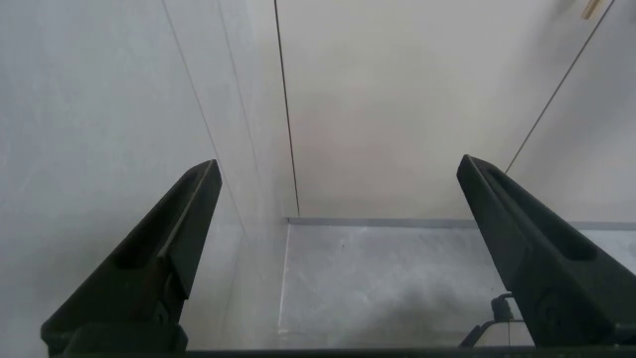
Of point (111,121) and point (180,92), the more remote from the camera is point (180,92).
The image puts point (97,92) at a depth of 13.7 cm.
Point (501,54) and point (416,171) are 24.6 cm apart.
